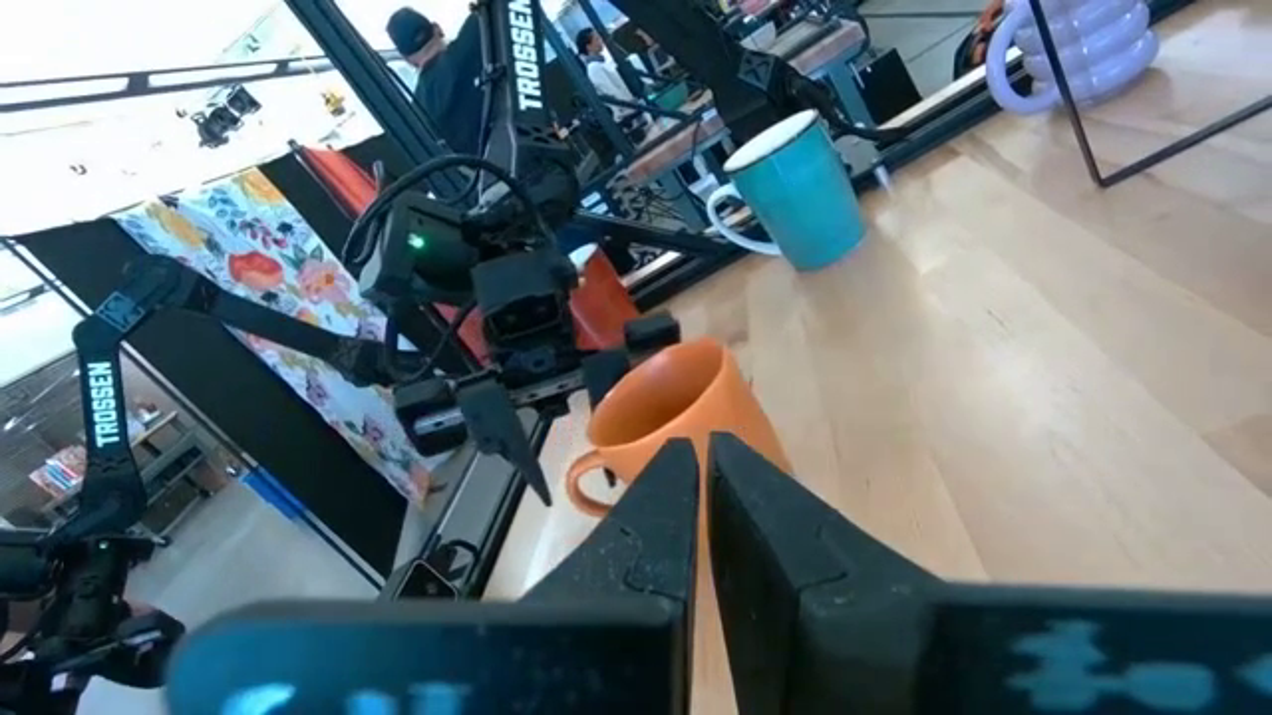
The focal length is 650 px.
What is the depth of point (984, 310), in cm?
40.5
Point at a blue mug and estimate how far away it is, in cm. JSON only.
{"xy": [788, 171], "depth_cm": 54.9}
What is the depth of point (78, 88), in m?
3.38
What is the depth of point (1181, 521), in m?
0.23
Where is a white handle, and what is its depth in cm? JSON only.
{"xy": [1026, 106], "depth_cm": 54.5}
